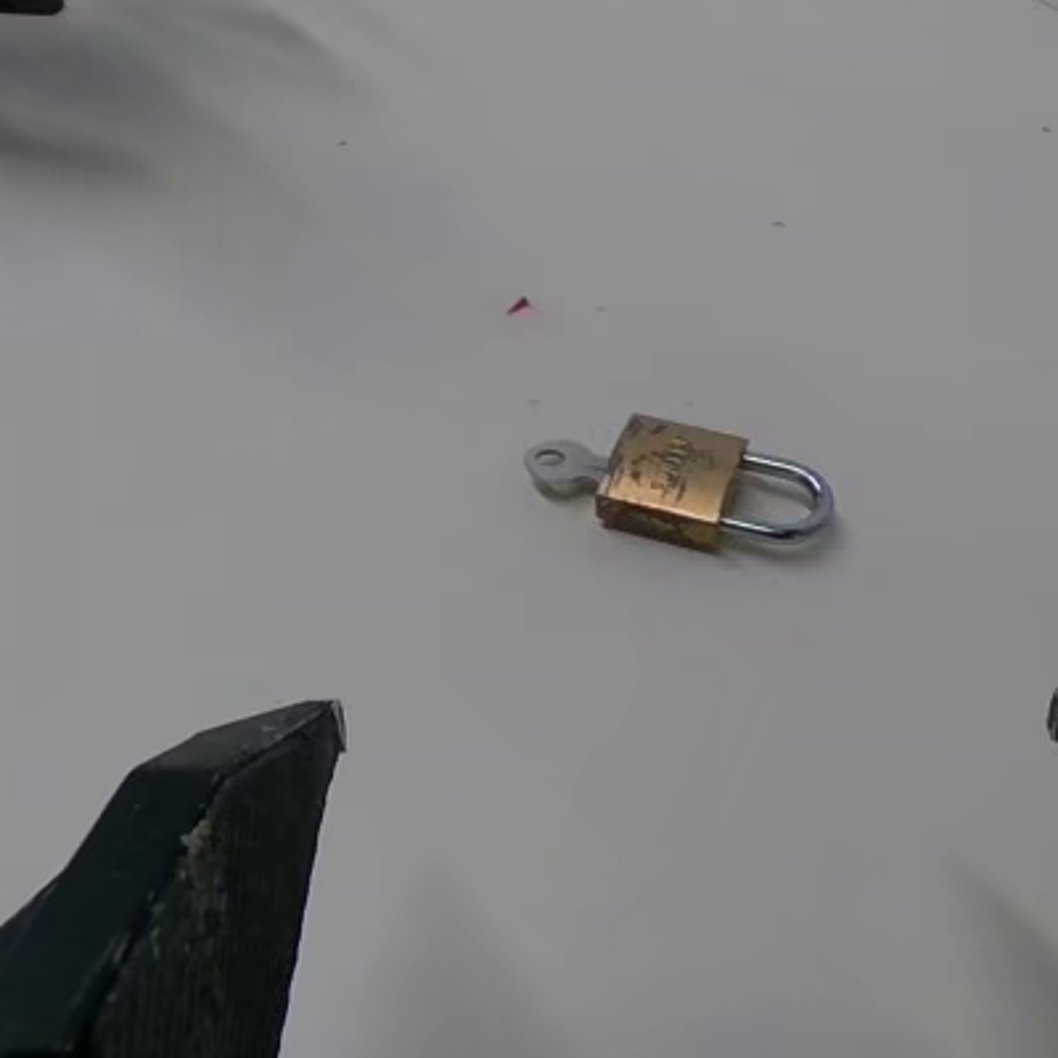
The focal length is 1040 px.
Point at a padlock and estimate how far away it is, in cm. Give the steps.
Location: (665, 488)
Opposite edges: (533, 449), (830, 518)
Size in the image = √((830 - 533)² + (518 - 449)²) = 305 px
True size ≈ 5.9 cm
Depth = focal length · true size / size in the image = 1040 · 5.9 / 305 = 20.1 cm
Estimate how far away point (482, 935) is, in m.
0.13
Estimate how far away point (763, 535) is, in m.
0.19
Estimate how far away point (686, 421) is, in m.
0.21
